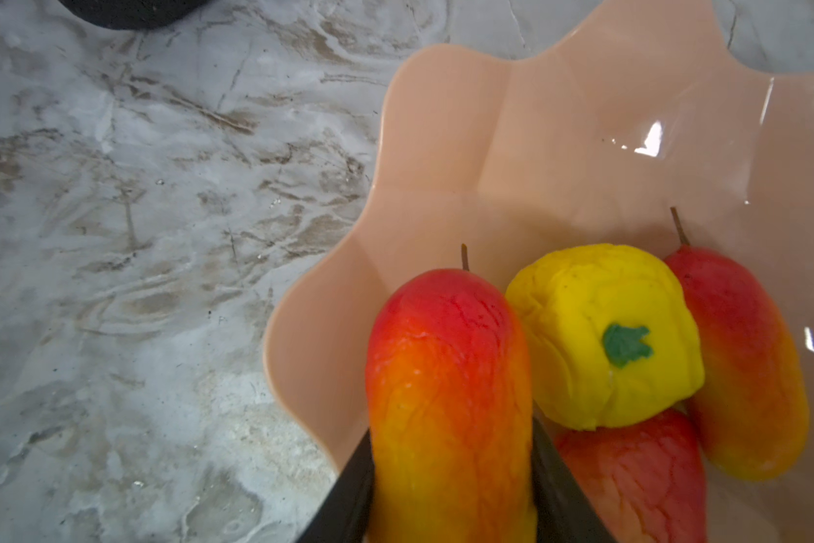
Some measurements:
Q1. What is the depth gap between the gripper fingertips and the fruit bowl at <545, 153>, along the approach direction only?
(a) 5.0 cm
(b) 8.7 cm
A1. b

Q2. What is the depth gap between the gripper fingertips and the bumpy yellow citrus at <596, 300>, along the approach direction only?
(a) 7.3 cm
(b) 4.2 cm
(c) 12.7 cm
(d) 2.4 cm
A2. d

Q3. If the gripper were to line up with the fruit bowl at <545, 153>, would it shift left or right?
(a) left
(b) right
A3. b

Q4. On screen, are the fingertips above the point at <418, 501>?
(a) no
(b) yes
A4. b

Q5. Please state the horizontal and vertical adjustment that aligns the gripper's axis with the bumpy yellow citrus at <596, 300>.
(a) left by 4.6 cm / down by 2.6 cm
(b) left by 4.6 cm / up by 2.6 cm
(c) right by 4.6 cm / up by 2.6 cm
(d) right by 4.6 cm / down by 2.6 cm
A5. c

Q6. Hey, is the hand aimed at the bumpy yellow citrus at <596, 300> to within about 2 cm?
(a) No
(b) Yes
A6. a

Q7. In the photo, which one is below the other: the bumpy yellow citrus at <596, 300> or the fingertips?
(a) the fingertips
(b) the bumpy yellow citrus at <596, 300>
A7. a

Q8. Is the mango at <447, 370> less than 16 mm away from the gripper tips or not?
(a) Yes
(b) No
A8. b

